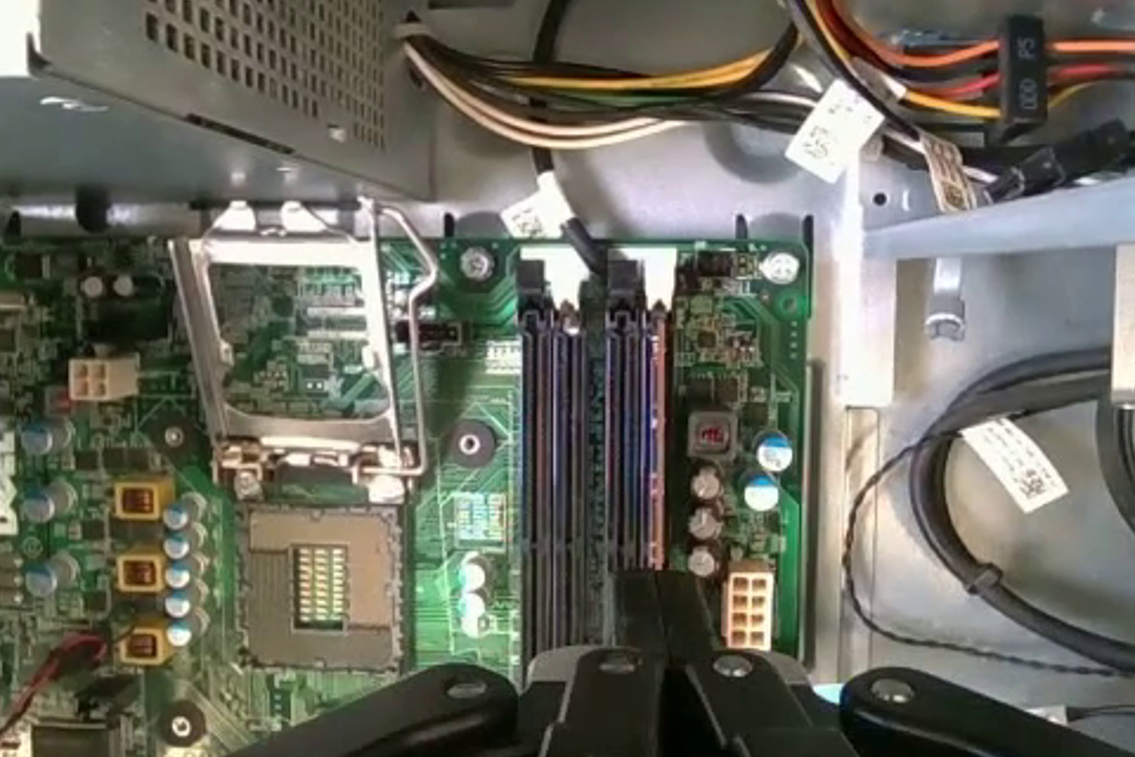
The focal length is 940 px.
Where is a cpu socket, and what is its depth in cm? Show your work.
Location: (318, 573)
Edges: (322, 509), (322, 665)
Size in pixels = 665 - 509 = 156 px
Real size ≈ 4.0 cm
Depth = focal length · real size / size in pixels = 940 · 4.0 / 156 = 24.1 cm
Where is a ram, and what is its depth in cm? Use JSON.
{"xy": [653, 441], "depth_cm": 21.8}
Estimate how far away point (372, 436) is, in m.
0.22
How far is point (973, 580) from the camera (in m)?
0.23
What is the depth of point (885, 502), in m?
0.24
